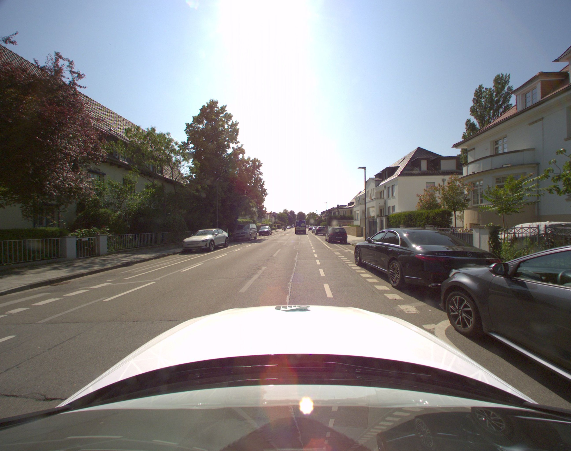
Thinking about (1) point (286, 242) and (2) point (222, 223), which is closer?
(1) point (286, 242)

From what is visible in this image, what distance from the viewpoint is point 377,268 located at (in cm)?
661

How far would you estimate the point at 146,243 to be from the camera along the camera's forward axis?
1501 centimetres

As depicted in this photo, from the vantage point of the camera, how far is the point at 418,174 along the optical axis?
29012 mm

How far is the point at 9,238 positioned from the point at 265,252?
1024 cm

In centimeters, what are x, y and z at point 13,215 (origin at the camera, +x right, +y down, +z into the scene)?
(-1609, -50, 1246)

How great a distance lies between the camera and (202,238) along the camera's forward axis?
1361 cm

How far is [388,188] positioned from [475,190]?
56.2 ft

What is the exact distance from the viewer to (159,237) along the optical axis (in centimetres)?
1651

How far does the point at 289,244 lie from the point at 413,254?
42.8 ft

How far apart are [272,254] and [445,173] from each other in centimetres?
2953

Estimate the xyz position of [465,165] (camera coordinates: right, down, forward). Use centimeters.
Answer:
(1348, -447, 1640)

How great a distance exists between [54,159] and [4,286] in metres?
4.06

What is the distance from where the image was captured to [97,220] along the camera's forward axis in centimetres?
1351

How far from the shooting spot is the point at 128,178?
17220mm

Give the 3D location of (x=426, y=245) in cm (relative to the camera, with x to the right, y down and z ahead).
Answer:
(310, 47, 484)

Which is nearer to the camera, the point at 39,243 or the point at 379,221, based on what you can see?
the point at 39,243

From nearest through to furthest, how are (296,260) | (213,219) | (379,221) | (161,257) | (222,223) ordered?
(296,260) < (161,257) < (379,221) < (213,219) < (222,223)

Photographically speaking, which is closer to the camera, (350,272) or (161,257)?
(350,272)

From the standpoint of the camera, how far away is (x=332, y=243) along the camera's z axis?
19.1 m

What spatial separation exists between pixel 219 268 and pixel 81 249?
10066 millimetres

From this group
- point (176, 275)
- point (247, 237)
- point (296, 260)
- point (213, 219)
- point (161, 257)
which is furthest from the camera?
point (213, 219)

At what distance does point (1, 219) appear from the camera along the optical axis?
11964 mm
